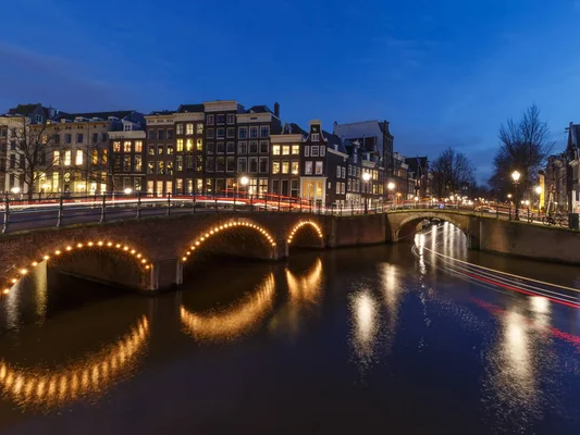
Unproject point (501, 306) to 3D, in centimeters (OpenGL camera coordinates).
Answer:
(1022, -429, -1906)

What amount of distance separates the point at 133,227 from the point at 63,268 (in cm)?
1012

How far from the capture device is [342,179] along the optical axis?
60700 mm

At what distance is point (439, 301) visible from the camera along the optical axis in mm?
19934

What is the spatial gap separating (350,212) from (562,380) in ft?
111

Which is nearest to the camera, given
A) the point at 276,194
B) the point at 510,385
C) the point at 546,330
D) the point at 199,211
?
the point at 510,385

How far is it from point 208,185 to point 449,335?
50.3 m

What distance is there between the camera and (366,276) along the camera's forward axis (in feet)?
86.5

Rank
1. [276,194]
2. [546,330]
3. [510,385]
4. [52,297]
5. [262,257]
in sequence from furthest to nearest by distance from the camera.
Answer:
[276,194] > [262,257] > [52,297] > [546,330] > [510,385]

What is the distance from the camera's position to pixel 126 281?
21.1 m

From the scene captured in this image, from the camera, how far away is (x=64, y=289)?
21184mm

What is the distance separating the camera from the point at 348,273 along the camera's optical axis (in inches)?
1087

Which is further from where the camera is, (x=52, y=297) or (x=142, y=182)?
(x=142, y=182)

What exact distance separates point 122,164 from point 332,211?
1501 inches

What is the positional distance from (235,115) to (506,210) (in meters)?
38.4

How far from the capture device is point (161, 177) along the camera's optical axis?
205 ft

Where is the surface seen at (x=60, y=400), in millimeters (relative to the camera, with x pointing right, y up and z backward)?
(-5795, -4625, -9913)

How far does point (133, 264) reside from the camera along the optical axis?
2057 centimetres

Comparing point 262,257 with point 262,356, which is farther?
point 262,257

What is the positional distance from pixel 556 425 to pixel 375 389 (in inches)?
163

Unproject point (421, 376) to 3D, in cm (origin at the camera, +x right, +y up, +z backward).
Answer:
(384, -465, -1148)

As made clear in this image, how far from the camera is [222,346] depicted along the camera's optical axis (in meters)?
13.8

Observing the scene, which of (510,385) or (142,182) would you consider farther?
(142,182)
